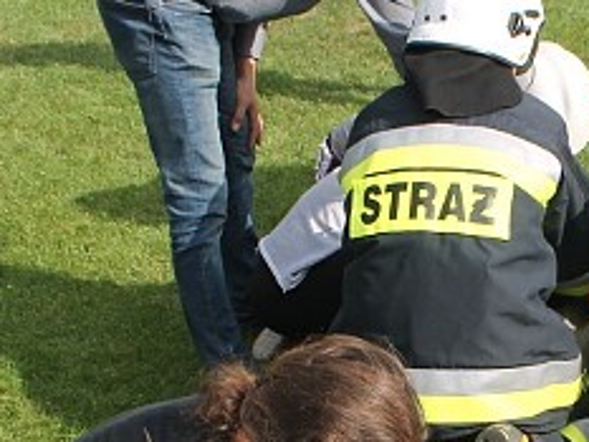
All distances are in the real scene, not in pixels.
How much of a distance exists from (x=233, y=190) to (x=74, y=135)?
1858mm

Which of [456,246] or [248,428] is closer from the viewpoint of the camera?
[248,428]

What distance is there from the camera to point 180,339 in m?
4.65

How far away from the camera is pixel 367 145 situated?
3461 millimetres

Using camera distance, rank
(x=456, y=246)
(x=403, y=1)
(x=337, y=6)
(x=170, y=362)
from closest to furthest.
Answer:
(x=456, y=246) → (x=403, y=1) → (x=170, y=362) → (x=337, y=6)

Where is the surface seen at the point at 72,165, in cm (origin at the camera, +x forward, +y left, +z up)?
(601, 88, 23)

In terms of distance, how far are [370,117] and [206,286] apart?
2.89 ft

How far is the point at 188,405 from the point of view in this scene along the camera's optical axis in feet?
8.15

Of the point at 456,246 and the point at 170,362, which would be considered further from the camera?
the point at 170,362

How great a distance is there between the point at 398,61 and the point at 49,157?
108 inches

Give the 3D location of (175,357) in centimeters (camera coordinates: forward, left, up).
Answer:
(455, 36, -42)

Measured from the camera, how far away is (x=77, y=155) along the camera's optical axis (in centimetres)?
612

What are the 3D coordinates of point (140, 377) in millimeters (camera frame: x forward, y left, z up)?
(4448, 452, -469)

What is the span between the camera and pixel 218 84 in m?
4.14

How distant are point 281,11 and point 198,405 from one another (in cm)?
182

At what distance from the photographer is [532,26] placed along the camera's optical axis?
362 cm

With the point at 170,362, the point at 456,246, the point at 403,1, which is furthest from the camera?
the point at 170,362

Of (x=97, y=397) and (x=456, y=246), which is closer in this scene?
(x=456, y=246)

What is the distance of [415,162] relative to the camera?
3.33 metres

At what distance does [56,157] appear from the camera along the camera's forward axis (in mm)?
6109

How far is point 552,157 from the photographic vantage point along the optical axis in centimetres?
341

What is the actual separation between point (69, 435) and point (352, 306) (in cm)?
115

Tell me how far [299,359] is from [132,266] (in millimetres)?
2917
